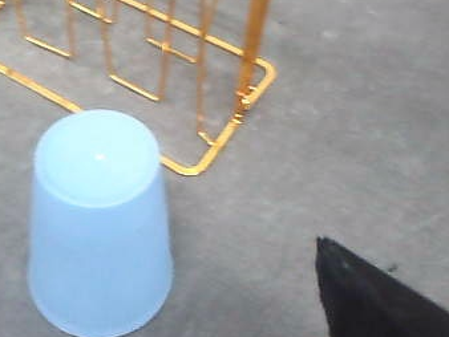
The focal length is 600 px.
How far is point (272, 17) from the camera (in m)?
0.508
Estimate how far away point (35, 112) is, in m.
0.430
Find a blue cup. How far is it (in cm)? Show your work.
Position in the image: (101, 268)
Endpoints: (31, 224), (168, 224)
Span in the image = 168 - 31 = 137 px
True span ≈ 6.6 cm
Depth = focal length * true span / span in the image = 600 * 6.6 / 137 = 28.9 cm
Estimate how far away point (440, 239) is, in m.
0.369
